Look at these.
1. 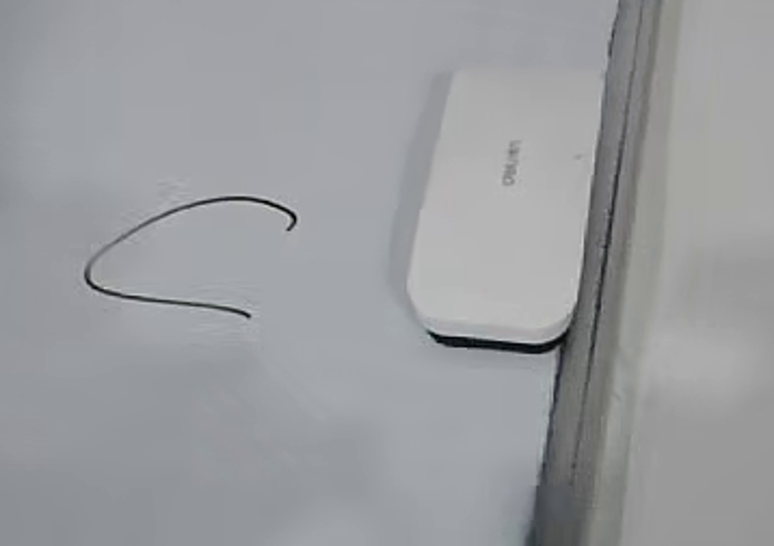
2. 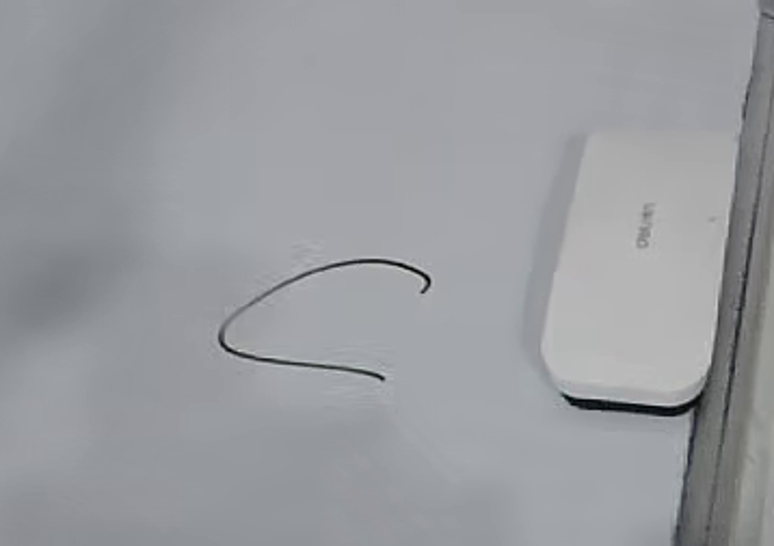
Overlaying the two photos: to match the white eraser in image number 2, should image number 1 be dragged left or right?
right
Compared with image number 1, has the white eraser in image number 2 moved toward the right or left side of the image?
right
